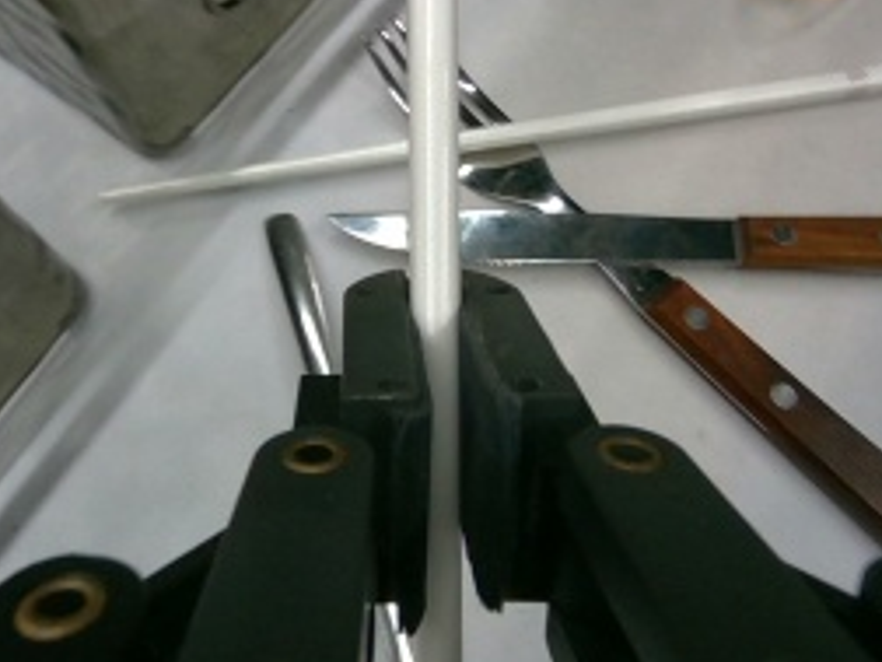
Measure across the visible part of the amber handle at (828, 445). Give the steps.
Actual size ~ 1.4 cm
Edges: (808, 470), (846, 425)
Size in the image = sqrt((846 - 808)**2 + (470 - 425)**2) = 59 px
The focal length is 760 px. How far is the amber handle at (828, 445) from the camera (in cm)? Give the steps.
Distance from the camera = focal length * actual size / size in the image = 760 * 1.4 / 59 = 18.0 cm
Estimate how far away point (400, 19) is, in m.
0.24
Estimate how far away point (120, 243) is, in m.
0.21
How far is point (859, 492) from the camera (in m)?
0.17
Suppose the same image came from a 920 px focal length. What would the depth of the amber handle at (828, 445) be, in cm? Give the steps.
Distance from the camera = focal length * actual size / size in the image = 920 * 1.4 / 59 = 21.8 cm
